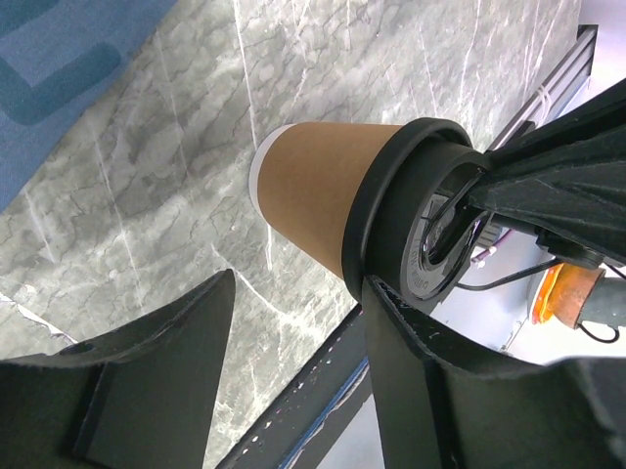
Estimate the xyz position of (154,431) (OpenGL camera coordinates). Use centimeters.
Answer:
(-3.2, -4.0, -7.8)

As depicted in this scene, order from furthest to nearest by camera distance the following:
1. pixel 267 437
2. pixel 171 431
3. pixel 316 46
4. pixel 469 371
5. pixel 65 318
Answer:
1. pixel 267 437
2. pixel 316 46
3. pixel 65 318
4. pixel 171 431
5. pixel 469 371

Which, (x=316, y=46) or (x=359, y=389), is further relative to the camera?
(x=359, y=389)

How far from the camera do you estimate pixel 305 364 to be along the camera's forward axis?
1.024 feet

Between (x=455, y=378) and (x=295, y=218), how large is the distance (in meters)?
0.127

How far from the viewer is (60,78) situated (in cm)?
13.5

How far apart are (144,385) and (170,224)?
0.125m

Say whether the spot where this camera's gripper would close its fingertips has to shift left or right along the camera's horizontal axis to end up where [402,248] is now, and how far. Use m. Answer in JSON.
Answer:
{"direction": "right", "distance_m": 0.038}

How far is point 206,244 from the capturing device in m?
0.206

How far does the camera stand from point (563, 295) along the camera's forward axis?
0.709 m

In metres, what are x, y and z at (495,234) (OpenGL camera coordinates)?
(0.239, 0.003, -0.495)

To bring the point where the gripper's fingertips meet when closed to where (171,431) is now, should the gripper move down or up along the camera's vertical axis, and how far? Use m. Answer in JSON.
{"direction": "down", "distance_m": 0.027}

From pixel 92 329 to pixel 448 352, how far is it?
167 millimetres

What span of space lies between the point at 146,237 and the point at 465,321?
0.485 m

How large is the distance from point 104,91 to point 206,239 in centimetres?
8.5

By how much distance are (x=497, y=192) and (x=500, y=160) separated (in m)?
0.018

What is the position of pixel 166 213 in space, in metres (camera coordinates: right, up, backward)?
(-0.070, 0.011, -0.184)

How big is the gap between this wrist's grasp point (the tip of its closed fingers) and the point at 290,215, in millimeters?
40

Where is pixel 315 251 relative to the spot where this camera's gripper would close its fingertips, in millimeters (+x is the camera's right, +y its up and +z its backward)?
(8, 11, -18)

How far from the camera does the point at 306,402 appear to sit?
1.070 ft

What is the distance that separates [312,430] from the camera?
0.343 m

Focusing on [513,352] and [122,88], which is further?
[513,352]

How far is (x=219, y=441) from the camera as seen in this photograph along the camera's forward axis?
0.882ft

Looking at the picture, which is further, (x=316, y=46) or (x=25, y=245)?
(x=316, y=46)

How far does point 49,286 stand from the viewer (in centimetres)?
15.9

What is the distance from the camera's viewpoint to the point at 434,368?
0.064 meters

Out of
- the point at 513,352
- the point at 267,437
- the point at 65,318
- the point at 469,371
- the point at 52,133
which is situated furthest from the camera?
the point at 513,352
